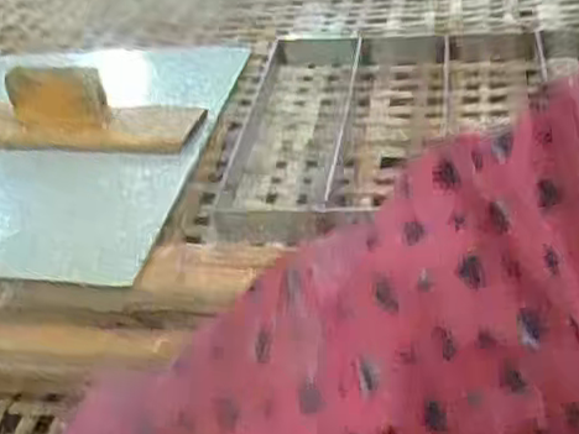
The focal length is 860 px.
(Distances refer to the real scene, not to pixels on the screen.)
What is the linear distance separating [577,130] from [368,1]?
0.483m

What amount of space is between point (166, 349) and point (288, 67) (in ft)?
0.807

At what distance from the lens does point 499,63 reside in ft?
1.870

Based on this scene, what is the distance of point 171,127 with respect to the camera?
0.525 metres

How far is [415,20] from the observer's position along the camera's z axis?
26.21 inches

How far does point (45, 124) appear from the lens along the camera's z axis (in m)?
0.537

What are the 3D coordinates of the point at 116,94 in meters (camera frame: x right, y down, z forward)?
(-0.126, -0.089, 0.622)

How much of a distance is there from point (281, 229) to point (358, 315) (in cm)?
16.8

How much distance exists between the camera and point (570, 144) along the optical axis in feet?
0.828

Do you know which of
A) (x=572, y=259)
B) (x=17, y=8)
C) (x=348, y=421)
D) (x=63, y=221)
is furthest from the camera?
(x=17, y=8)

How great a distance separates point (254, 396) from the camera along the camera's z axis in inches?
11.08

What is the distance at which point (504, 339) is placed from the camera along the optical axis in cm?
25.7

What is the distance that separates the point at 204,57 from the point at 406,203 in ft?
1.232

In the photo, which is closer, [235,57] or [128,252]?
[128,252]

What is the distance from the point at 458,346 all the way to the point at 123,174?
0.947ft

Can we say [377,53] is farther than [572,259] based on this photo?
Yes

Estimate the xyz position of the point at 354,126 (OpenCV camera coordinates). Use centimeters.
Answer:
(4.0, -5.6, 52.6)

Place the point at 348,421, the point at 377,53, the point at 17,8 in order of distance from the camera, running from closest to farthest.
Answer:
the point at 348,421
the point at 377,53
the point at 17,8

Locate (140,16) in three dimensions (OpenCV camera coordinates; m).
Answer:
(-0.132, -0.177, 0.754)

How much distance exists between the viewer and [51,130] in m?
0.537

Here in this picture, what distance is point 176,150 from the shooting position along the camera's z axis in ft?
1.680

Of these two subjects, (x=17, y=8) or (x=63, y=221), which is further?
(x=17, y=8)

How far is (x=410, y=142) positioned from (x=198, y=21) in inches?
10.83
